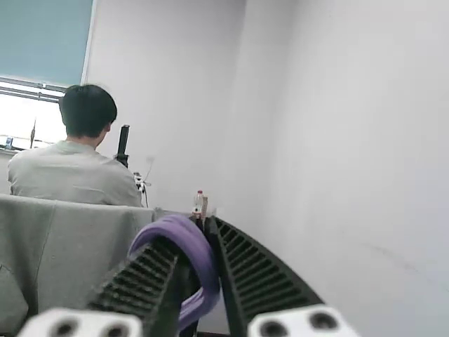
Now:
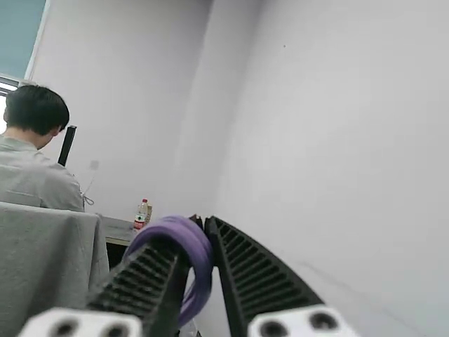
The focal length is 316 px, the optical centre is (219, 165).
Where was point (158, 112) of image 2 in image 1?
[206, 102]
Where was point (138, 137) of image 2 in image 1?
[188, 129]
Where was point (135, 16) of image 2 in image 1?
[175, 8]
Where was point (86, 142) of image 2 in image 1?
[141, 139]
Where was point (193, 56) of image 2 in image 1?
[236, 41]
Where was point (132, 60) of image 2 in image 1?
[176, 53]
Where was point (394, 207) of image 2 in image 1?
out of view
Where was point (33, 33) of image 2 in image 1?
[84, 39]
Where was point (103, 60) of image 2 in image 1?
[149, 57]
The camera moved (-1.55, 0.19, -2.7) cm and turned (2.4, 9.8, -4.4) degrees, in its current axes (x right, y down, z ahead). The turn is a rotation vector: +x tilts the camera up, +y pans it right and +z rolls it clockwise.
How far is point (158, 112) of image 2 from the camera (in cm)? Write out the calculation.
In image 1: (206, 102)
Lens distortion: small
With the camera's turn undone = (206, 102) rotated by (-2.4, -9.8, 4.4) degrees = (156, 112)
Shift in x = 156 - 158 = -2 px, too small to triangulate
Estimated depth ≈ 210.9 cm
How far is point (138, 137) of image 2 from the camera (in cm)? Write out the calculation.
In image 1: (188, 129)
Lens distortion: small
With the camera's turn undone = (188, 129) rotated by (-2.4, -9.8, 4.4) degrees = (135, 137)
Shift in x = 135 - 138 = -3 px, too small to triangulate
Estimated depth ≈ 207.5 cm
